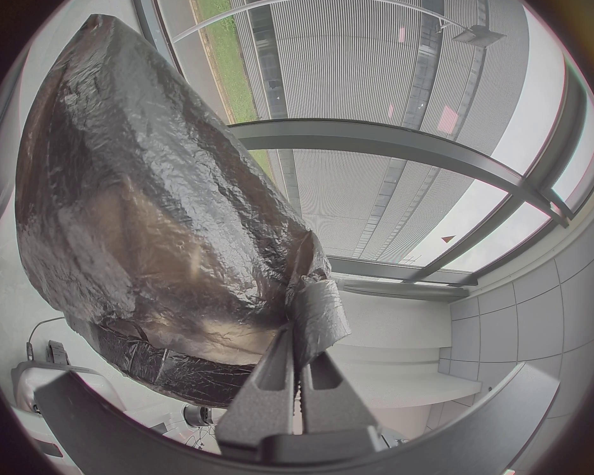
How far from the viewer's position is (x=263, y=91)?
0.569 m

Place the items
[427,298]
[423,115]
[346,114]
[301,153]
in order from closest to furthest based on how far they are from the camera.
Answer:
[423,115] → [346,114] → [301,153] → [427,298]

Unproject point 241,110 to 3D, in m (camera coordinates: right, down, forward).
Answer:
(-0.269, -0.627, 0.658)

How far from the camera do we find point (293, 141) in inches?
24.83

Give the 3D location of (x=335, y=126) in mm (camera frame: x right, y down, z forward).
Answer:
(166, -472, 608)

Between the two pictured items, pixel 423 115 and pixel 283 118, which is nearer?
pixel 423 115

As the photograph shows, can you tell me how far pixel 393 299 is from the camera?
212.8 centimetres

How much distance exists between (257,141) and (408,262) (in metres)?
1.867

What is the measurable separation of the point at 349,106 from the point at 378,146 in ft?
0.701

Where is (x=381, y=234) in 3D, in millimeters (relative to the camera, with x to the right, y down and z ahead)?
(710, -26, 1289)

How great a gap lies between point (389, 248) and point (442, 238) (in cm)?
49.3

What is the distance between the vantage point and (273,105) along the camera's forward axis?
2.041 ft

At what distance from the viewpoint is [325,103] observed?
0.576 meters

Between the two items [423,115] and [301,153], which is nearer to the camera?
[423,115]

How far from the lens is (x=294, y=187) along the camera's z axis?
3.420ft

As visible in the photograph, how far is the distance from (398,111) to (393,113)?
0.83 inches

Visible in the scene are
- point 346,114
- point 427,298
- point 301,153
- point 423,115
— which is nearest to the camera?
point 423,115

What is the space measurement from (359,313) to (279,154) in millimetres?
2101

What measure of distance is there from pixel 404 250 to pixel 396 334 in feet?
4.515

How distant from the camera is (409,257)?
5.025 ft

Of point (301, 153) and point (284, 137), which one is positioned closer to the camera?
point (284, 137)

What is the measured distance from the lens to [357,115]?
1.925 ft

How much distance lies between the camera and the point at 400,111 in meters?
0.499
